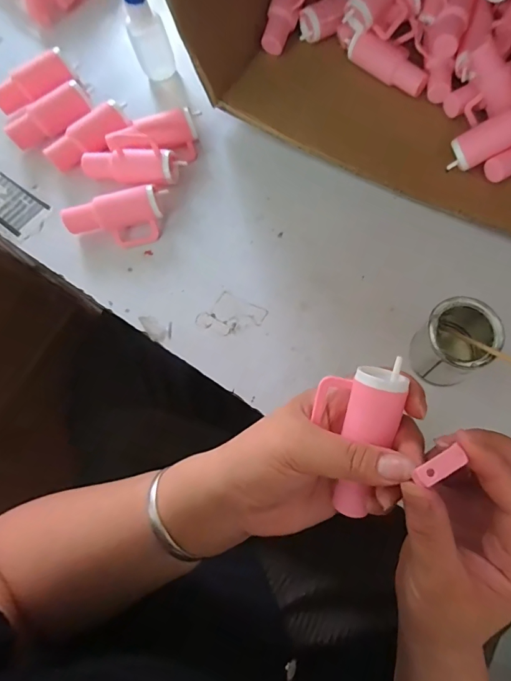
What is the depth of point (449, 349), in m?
0.28
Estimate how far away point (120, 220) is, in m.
0.34
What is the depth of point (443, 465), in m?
0.18
